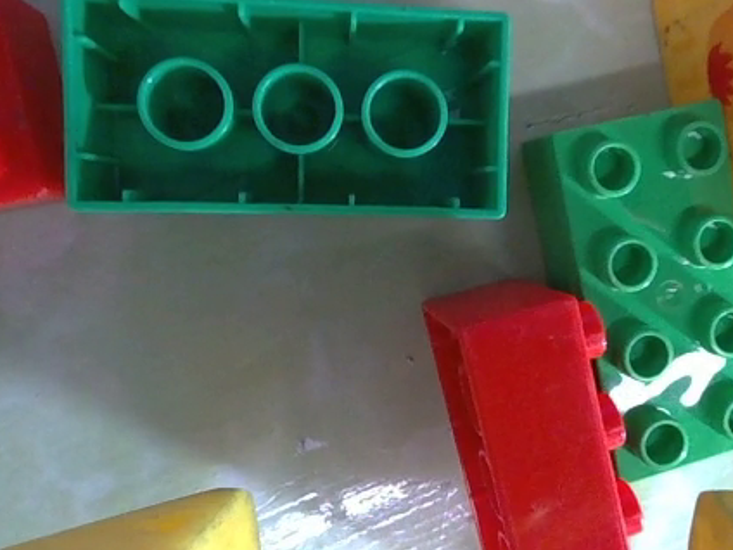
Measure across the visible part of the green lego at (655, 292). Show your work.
True span ≈ 6.2 cm
Opposite edges: (620, 121), (690, 462)
Apparent span = √((690 − 620)² + (462 − 121)²) = 348 px
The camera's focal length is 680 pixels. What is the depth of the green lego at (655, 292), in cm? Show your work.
Depth = focal length × true span ÷ apparent span = 680 × 6.2 ÷ 348 = 12.1 cm
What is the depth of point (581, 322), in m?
0.103
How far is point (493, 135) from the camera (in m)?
0.108
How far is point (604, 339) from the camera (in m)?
0.105
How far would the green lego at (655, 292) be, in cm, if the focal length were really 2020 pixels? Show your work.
Depth = focal length × true span ÷ apparent span = 2020 × 6.2 ÷ 348 = 36.0 cm
